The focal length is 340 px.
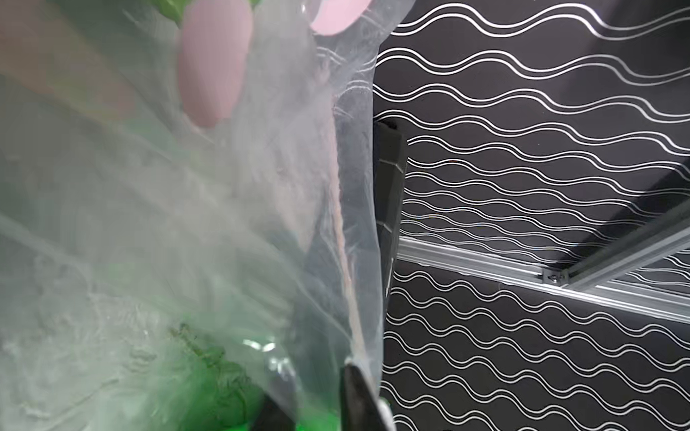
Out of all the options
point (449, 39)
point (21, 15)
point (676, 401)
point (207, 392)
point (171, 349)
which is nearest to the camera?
point (21, 15)

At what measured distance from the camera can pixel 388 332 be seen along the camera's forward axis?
2.266 ft

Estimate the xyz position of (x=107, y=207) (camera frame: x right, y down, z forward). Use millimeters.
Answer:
(-76, -2, 103)

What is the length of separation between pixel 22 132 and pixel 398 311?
26.91 inches

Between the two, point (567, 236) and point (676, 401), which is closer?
point (567, 236)

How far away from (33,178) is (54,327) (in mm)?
41

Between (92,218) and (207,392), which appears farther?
(207,392)

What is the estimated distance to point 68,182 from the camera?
3.51 inches

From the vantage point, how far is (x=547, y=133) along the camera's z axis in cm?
37.5

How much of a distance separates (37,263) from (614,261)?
63.0 cm

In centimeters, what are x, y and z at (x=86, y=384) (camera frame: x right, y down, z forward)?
(-8.5, 5.2, 10.9)

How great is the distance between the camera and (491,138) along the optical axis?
399 millimetres

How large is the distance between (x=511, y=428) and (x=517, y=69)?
55.4 cm

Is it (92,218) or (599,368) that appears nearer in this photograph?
(92,218)

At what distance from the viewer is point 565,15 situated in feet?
0.853

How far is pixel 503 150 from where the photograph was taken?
414 mm

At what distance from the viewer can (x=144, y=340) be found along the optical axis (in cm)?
13.2

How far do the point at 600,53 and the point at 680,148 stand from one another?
15.5cm

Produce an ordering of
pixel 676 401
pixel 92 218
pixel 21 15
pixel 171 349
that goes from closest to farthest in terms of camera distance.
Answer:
pixel 21 15 → pixel 92 218 → pixel 171 349 → pixel 676 401

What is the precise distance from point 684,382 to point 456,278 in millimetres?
366

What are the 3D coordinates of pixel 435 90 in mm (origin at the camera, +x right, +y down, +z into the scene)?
(92, -121, 349)

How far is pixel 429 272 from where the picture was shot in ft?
2.400

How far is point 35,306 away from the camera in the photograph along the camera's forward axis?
87 millimetres
